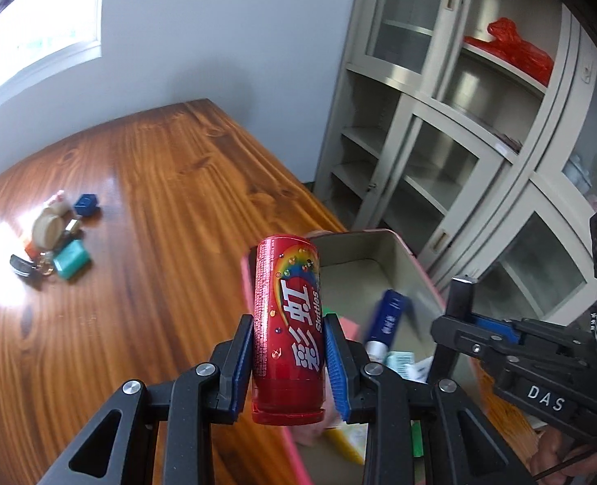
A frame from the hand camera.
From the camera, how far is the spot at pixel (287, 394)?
0.086 m

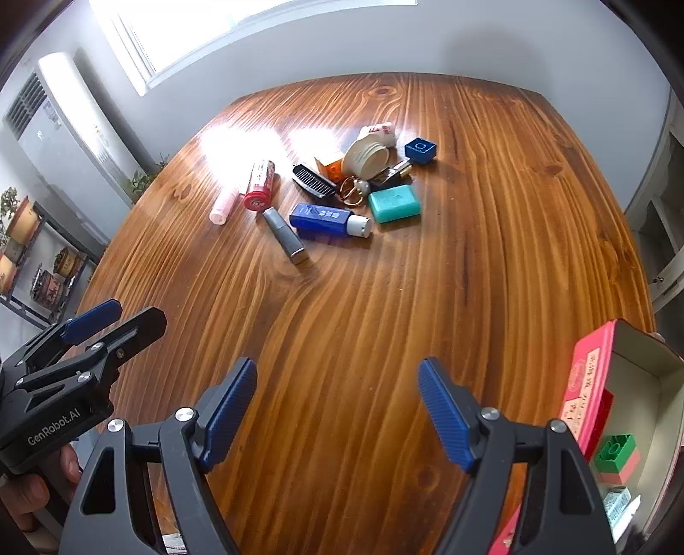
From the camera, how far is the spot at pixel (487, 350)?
0.189 m

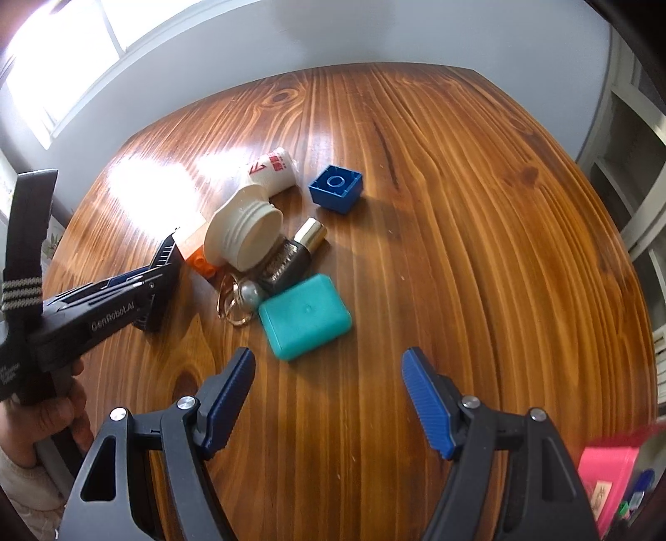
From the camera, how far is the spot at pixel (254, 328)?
0.169 m

